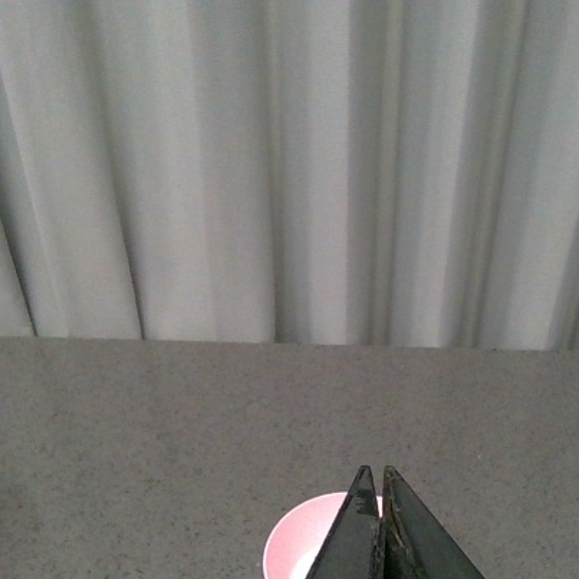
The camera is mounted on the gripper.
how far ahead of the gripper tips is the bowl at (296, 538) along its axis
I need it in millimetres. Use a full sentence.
The forward distance from the fingertips along the approach axis to the bowl at (296, 538) is 223 millimetres.
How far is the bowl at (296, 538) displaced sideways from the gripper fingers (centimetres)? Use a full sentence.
The off-center distance of the bowl at (296, 538) from the gripper centerline is 2.3 centimetres to the left.
